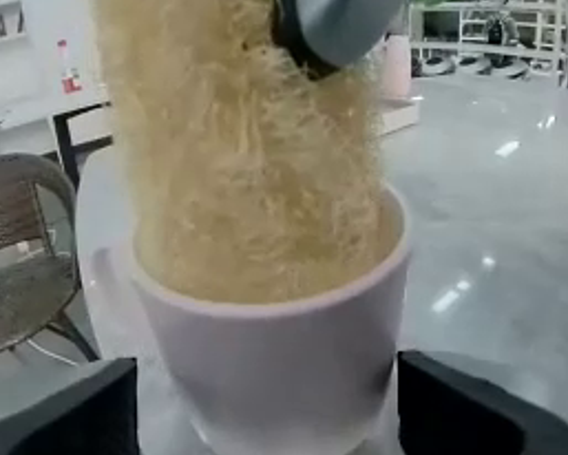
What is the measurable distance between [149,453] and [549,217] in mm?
318

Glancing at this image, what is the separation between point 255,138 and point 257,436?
8.5cm

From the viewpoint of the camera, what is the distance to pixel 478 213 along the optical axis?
0.257 m

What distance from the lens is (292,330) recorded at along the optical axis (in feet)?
0.219

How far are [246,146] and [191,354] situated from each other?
53 millimetres

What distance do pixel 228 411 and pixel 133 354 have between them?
0.317ft

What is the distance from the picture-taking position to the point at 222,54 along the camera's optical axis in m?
0.070

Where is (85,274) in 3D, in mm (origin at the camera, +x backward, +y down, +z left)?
(-218, 36, 142)

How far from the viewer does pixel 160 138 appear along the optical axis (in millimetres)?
79

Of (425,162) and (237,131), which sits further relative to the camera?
(425,162)

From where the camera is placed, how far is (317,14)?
6.8 centimetres

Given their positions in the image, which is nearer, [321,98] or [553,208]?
[321,98]

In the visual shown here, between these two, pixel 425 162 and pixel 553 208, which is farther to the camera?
pixel 425 162

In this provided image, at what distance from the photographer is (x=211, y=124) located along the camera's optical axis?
3.05 inches

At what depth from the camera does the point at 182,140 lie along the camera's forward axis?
0.260 ft

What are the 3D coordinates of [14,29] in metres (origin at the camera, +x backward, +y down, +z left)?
(-2.045, -1.641, 2.284)

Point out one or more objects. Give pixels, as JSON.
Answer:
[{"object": "cup", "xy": [270, 336]}]

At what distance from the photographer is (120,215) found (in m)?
0.293
